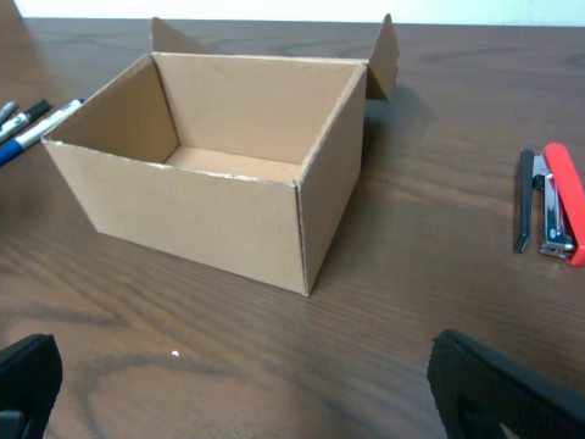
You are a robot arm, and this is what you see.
(1) Which way must the red stapler move to be centred horizontally in the photo, right or left?
(A) right
(B) left
Solution: B
(2) To back off from the box seen at (204, 153), should the gripper slide right or left?
(A) right
(B) left
Solution: A
(3) Does a 0.14 meters forward stroke of the gripper carry the fingertips past the box seen at (204, 153)?
(A) Yes
(B) No
Solution: B
